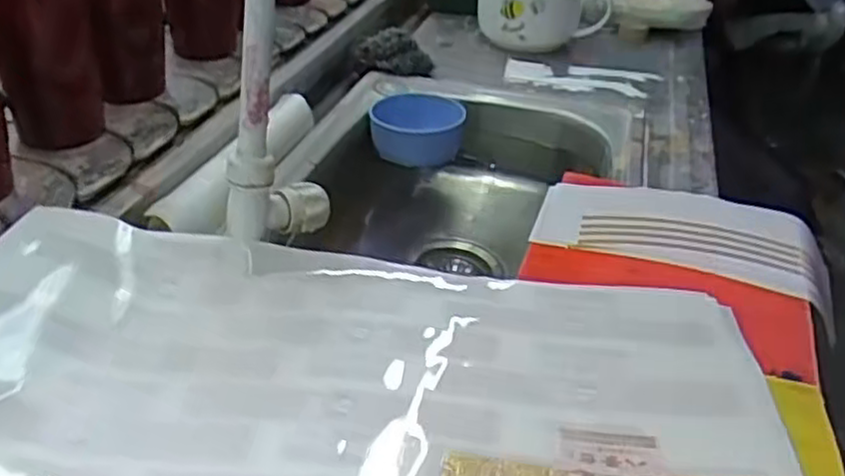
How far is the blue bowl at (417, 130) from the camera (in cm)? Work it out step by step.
Edge pixels: (368, 116), (466, 116)
Physical size ≈ 11.7 cm
Size in the image = 466 − 368 = 98 px
Focal length ≈ 730 px
Depth = focal length × physical size ÷ size in the image = 730 × 11.7 ÷ 98 = 87.2 cm
